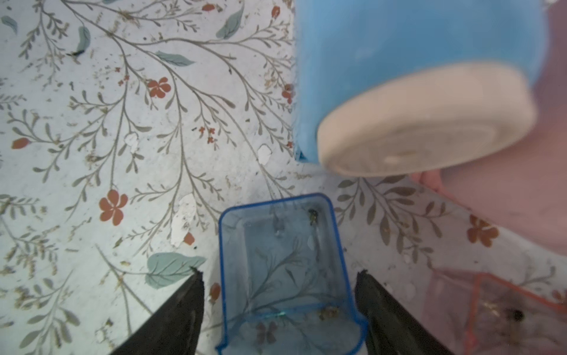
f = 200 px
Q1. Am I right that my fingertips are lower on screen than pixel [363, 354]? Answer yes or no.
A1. No.

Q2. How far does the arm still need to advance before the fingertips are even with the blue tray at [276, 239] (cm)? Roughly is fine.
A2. ~2 centimetres.

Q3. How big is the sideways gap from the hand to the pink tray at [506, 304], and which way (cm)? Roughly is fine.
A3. Right: 11 centimetres.

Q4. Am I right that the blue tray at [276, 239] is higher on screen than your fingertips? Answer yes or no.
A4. Yes.

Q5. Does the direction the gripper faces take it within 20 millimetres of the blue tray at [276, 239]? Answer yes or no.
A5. Yes.

